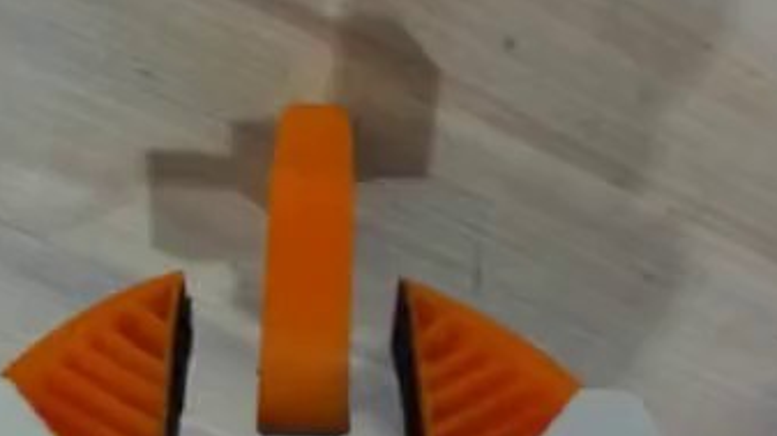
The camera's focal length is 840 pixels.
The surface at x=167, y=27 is 0.000 m above the table.
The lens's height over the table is 0.227 m.
